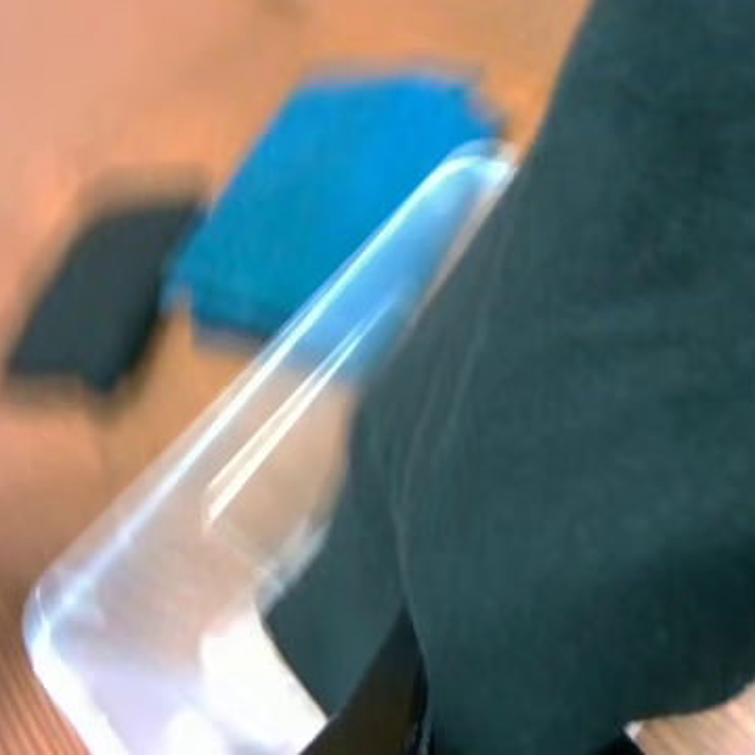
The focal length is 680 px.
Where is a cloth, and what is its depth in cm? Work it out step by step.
Location: (365, 133)
Opposite edges: (187, 299), (433, 78)
Apparent size = sqrt((433 - 187)^2 + (299 - 78)^2) = 331 px
True size: about 30.9 cm
Distance = focal length * true size / apparent size = 680 * 30.9 / 331 = 63.5 cm
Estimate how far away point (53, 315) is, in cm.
64.5
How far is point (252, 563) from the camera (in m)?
0.45
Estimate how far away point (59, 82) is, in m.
0.93
